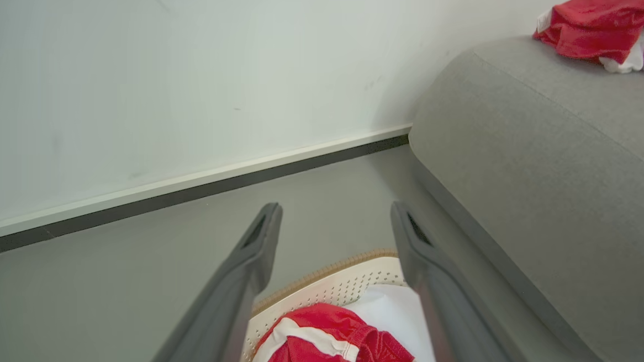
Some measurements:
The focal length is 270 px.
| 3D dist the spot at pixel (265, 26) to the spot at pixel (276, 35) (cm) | 2.3 |
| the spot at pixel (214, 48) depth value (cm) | 41.4 |
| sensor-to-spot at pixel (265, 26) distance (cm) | 42.1 |
